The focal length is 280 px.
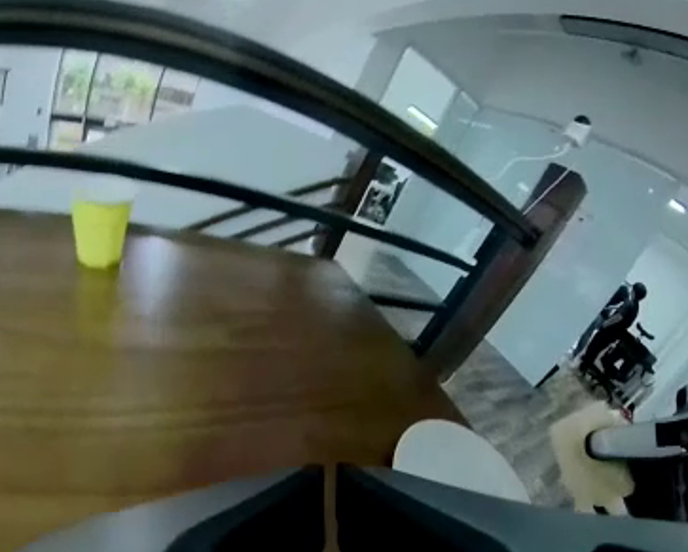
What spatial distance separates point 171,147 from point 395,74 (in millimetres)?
2740

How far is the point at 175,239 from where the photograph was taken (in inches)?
13.82

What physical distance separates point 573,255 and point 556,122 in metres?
1.561

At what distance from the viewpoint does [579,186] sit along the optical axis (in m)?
0.929

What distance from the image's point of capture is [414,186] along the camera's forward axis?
407.2 centimetres

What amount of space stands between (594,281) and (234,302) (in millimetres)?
3253

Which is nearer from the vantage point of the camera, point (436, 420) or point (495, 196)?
point (436, 420)

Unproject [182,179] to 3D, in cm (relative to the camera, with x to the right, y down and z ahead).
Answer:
(-25.4, -16.3, 42.3)

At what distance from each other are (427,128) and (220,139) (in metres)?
2.950

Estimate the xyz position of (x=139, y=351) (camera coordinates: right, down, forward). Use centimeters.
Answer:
(-15.9, 5.4, 18.7)

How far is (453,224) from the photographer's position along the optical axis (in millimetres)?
3572

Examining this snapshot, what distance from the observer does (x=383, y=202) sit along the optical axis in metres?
4.168

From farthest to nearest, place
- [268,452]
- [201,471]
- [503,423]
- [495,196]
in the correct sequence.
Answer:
[503,423] → [495,196] → [268,452] → [201,471]

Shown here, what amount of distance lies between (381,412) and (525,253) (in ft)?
3.572

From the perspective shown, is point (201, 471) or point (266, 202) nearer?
point (201, 471)

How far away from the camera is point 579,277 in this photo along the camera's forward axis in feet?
7.997

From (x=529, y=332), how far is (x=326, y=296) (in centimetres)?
311.6

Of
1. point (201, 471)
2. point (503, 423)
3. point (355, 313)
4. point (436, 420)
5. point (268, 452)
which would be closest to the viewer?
point (201, 471)

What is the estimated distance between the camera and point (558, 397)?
8.563 feet

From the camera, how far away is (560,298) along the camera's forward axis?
8.352ft

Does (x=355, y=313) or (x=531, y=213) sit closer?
(x=355, y=313)

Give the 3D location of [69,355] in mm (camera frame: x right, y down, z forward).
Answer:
(-200, 49, 152)

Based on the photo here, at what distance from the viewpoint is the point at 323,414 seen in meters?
0.212
